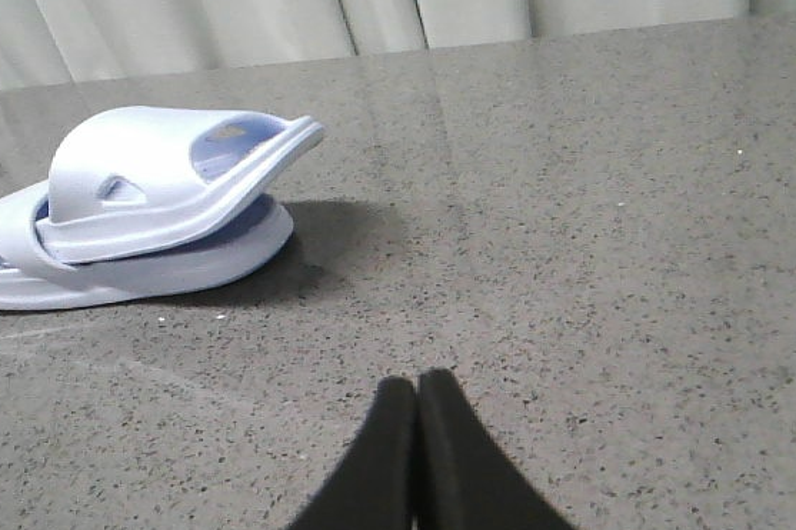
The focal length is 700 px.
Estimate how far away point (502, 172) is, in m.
0.422
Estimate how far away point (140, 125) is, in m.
0.340
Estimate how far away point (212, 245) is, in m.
0.361
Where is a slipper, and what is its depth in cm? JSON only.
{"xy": [147, 179], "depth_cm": 32.3}
